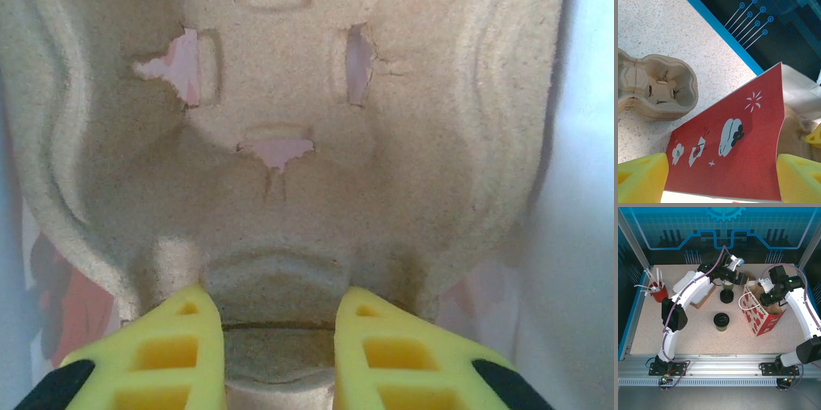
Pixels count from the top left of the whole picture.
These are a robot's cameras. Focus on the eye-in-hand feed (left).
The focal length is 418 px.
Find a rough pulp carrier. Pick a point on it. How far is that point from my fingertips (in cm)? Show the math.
Where the fingertips would meet: pixel (281, 313), depth ≈ 9.3 cm
Rough pulp carrier: pixel (274, 91), depth ≈ 11.0 cm
Ahead = object depth − fingertip depth = 11.0 − 9.3 = 1.7 cm
Right of the fingertips ≈ -0.2 cm
Down from the fingertips ≈ -5.2 cm
Distance = √(ahead² + right² + down²) = √(1.7² + (-0.2)² + (-5.2)²) = 5.5 cm
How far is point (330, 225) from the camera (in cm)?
9.5
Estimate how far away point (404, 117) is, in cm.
9.7
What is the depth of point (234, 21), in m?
0.104
